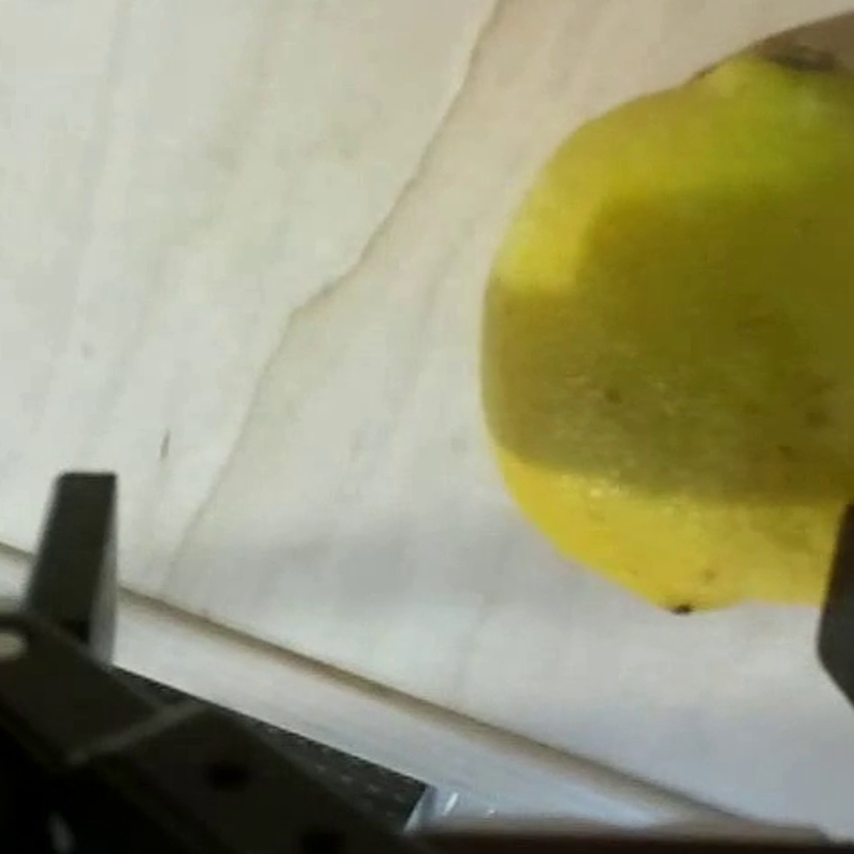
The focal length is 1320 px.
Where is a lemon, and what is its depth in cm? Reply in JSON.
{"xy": [747, 322], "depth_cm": 15.7}
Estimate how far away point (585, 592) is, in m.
0.253
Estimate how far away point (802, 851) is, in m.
0.096
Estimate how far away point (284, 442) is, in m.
0.249
